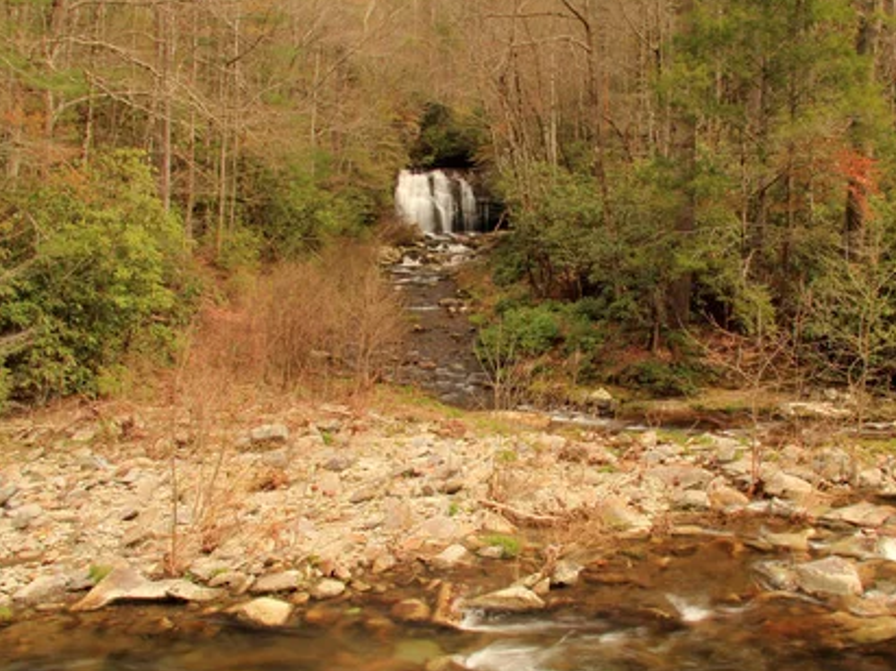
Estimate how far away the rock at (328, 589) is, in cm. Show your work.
Edges: (309, 590), (346, 585)
True size: about 30.2 cm
Size in the image = sqrt((346 - 309)^2 + (590 - 585)^2) = 37 px
Focal length: about 840 px
Depth = focal length * true size / size in the image = 840 * 30.2 / 37 = 685.6 cm
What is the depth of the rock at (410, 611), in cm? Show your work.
Edges: (390, 610), (430, 610)
True size: about 30.1 cm
Size in the image = 430 - 390 = 40 px
Depth = focal length * true size / size in the image = 840 * 30.1 / 40 = 632.1 cm
